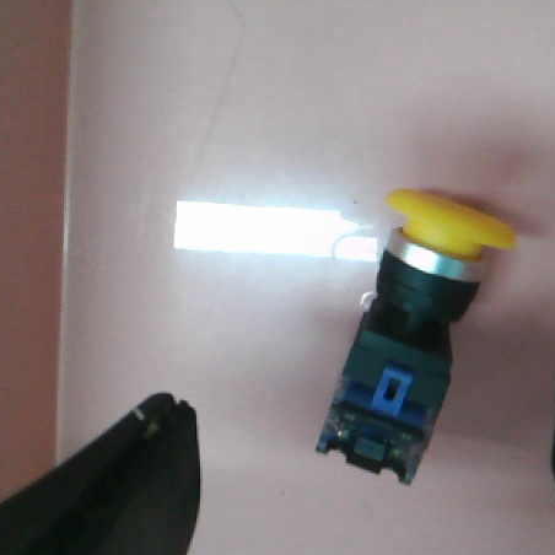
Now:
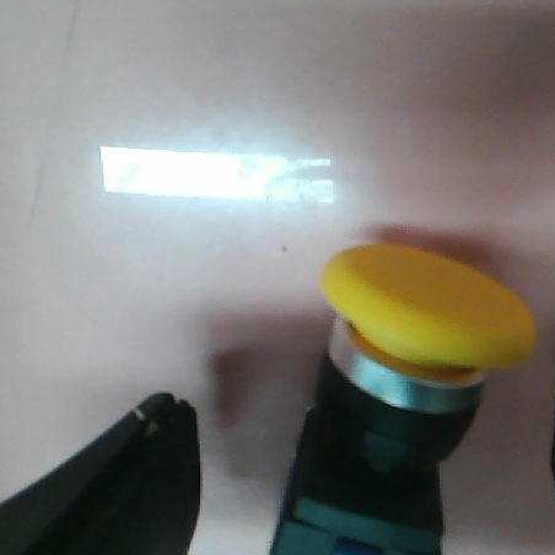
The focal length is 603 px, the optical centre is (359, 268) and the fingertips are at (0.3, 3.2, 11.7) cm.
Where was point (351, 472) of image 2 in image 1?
[396, 322]
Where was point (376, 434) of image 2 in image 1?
[414, 291]
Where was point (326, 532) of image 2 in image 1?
[378, 356]
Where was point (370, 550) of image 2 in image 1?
[406, 370]
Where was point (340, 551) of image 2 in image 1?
[388, 368]
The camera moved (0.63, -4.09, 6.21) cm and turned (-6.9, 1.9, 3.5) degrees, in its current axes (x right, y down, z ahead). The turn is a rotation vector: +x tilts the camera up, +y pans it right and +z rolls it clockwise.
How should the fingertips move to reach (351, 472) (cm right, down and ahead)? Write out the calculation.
Same point in image 1: (396, 322)
Lens distortion: small
Without the rotation = (396, 322) rotated by (6.9, -1.9, -3.5) degrees = (377, 248)
Disparity in y = 248 - 472 = -224 px
Pixels from centre = 248 - 268 = -20 px
Depth = (focal length · move down - pixels from centre · move ahead) / disparity = (603 · (-4.09) - (-20) · 6.21) / (-224) = (-2466.27 - (-124.2)) / (-224) = -2342.07 / (-224) = 10.5 cm
Right of the camera = (x - centre x) · depth / focal length = (351 - 359) · 10.5 / 603 = -0.1 cm
Down from the camera = (y - centre y) · depth / focal length = (472 - 268) · 10.5 / 603 = 3.6 cm
From the fingertips = (right, down, depth) - fingertips = (-0.1, 3.6, 10.5) - (0.3, 3.2, 11.7) = (-0.4, 0.4, -1.2) cm
Between the fingers? yes
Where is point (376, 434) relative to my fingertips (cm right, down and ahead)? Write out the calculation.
Same point in image 1: (414, 291)
Lens distortion: small
Without the rotation = (414, 291) rotated by (6.9, -1.9, -3.5) degrees = (393, 216)
Disparity in y = 216 - 434 = -218 px
Pixels from centre = 216 - 268 = -52 px
Depth = (focal length · move down - pixels from centre · move ahead) / disparity = (603 · (-4.09) - (-52) · 6.21) / (-218) = (-2466.27 - (-322.92)) / (-218) = -2143.35 / (-218) = 9.8 cm
Right of the camera = (x - centre x) · depth / focal length = (376 - 359) · 9.8 / 603 = 0.3 cm
Down from the camera = (y - centre y) · depth / focal length = (434 - 268) · 9.8 / 603 = 2.7 cm
From the fingertips = (right, down, depth) - fingertips = (0.3, 2.7, 9.8) - (0.3, 3.2, 11.7) = (0.0, -0.5, -1.9) cm
Between the fingers? maybe
